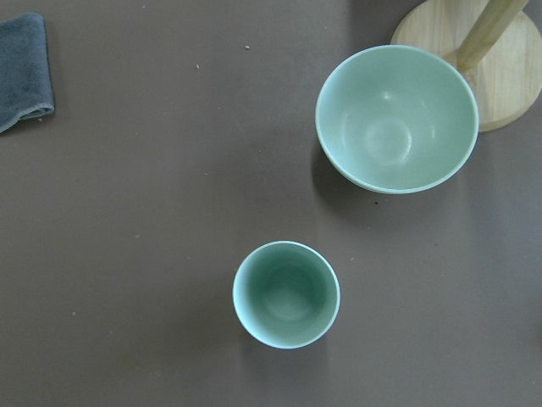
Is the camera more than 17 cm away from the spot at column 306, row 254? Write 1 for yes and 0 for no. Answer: 1
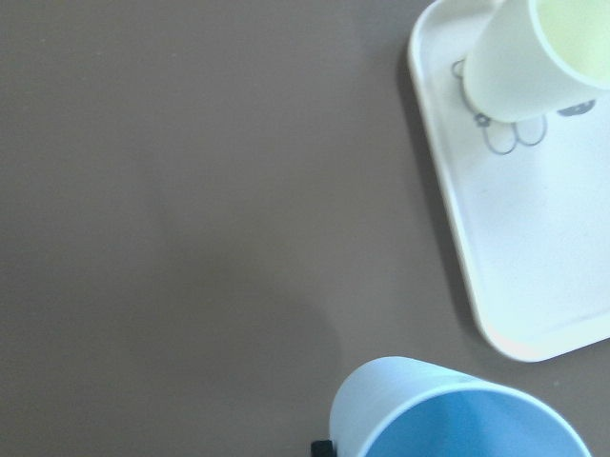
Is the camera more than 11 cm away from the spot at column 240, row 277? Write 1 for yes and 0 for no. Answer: 1
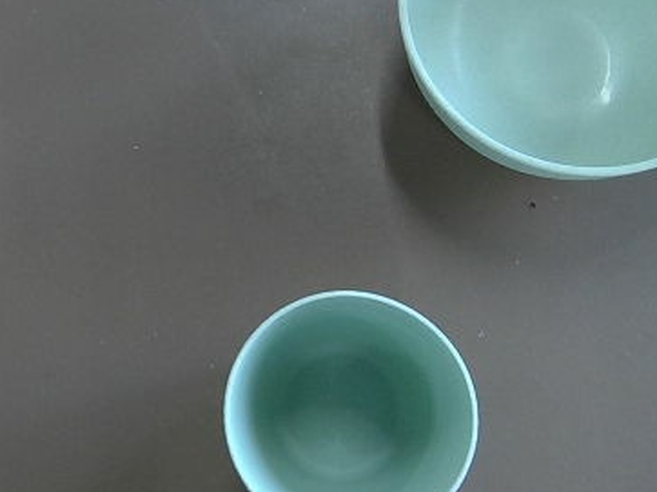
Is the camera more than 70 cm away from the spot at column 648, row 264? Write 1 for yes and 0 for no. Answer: 0
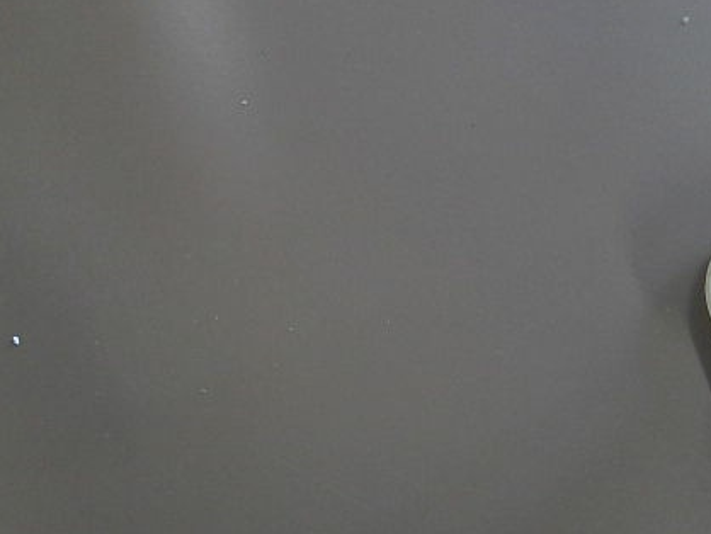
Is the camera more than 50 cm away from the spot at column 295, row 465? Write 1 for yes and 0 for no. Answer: 0
